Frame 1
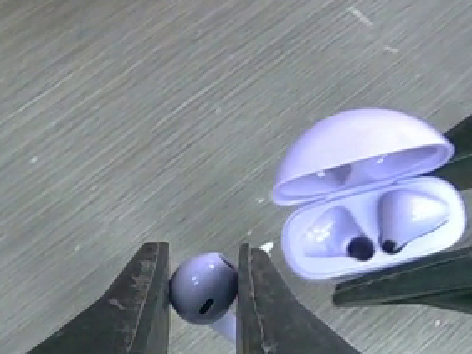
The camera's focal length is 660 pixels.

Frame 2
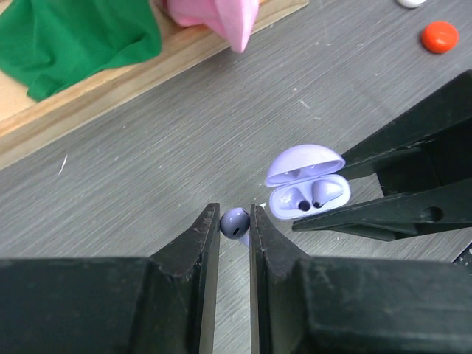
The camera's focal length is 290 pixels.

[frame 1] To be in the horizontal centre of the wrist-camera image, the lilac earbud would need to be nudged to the left.
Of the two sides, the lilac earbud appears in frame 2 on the right.
